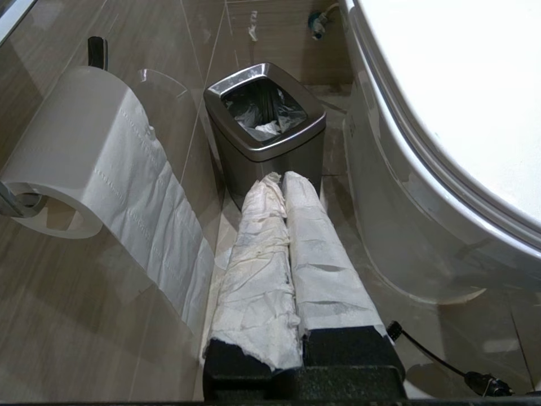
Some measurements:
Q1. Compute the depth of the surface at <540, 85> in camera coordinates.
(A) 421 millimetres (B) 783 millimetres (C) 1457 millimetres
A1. A

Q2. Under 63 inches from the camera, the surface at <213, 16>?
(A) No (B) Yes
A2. B

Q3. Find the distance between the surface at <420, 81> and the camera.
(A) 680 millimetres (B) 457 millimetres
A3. B

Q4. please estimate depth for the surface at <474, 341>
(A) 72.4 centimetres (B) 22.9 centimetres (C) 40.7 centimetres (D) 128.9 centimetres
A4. A

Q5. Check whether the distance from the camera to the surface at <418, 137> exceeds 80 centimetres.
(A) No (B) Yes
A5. A

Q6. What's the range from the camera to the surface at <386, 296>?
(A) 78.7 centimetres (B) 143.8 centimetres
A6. A

